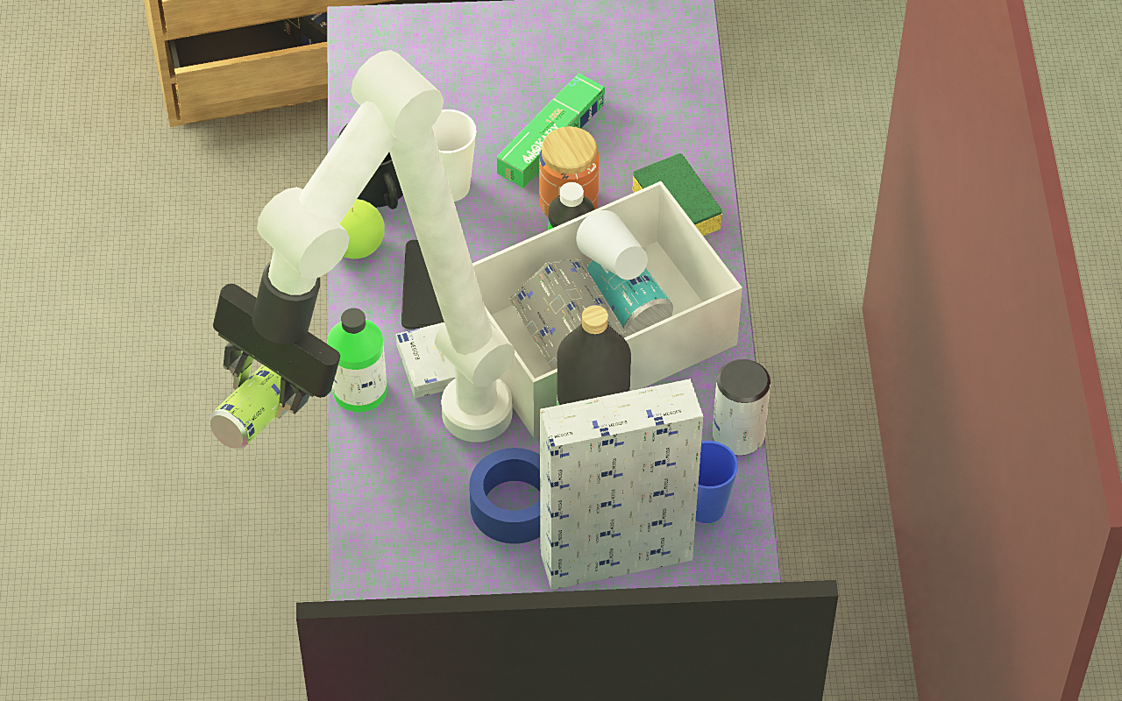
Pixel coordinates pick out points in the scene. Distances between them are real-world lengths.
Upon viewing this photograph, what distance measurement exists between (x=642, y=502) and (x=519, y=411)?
308mm

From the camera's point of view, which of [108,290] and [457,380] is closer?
[457,380]

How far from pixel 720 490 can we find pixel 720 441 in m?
0.133

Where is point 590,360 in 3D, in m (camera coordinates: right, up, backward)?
(0.034, -0.012, -3.293)

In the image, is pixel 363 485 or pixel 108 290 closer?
pixel 363 485

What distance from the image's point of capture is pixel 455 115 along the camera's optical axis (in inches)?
146.51

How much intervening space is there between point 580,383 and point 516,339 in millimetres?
339

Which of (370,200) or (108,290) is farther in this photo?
(108,290)

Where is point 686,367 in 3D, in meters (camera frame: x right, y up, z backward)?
(0.161, -0.022, -3.610)

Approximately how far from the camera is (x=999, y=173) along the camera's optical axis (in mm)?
3404

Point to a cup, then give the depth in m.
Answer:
(456, 149), 3.767 m

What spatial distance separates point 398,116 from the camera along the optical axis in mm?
2950

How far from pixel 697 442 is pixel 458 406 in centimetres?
41.3

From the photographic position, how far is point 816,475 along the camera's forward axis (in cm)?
444.3

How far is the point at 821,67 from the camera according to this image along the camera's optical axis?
4.959 meters

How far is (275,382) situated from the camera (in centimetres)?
318.1

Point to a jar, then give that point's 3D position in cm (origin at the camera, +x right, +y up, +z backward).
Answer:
(568,165), at (1.0, 24.1, -365.6)

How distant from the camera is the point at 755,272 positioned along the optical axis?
468.4 cm

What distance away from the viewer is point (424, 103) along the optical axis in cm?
296.7
